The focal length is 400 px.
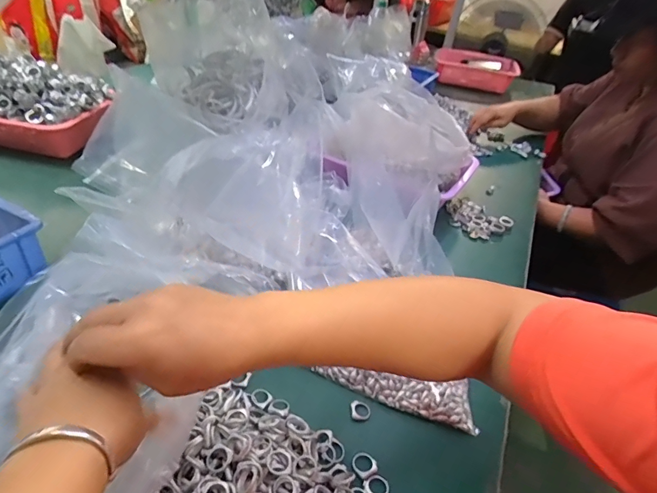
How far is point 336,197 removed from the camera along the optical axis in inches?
22.35

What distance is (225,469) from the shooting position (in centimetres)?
34.6

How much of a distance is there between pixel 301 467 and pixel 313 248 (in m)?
0.27

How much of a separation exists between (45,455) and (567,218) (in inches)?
35.77

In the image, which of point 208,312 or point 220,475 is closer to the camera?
point 208,312

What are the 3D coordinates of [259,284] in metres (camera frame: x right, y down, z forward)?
(-0.092, 0.050, 0.535)

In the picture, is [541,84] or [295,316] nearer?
[295,316]

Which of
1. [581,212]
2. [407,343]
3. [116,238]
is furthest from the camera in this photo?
[581,212]

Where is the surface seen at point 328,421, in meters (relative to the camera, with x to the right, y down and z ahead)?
(0.000, 0.185, 0.426)

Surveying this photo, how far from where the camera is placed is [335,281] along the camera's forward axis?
1.608 feet

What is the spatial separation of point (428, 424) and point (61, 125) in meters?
0.80

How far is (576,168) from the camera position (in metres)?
0.93

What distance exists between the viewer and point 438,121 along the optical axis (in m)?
0.81

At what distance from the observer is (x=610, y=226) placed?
0.74 metres

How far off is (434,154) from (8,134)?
30.36 inches

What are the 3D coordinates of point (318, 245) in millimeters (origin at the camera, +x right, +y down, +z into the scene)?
(-13, -2, 541)

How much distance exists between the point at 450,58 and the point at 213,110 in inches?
36.90

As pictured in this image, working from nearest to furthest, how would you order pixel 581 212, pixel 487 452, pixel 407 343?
pixel 407 343 → pixel 487 452 → pixel 581 212

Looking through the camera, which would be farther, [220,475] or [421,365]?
[220,475]

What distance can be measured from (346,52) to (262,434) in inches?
36.73

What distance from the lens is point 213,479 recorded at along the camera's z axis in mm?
336

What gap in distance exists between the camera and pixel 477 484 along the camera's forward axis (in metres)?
0.40

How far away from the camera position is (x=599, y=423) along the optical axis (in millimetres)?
222
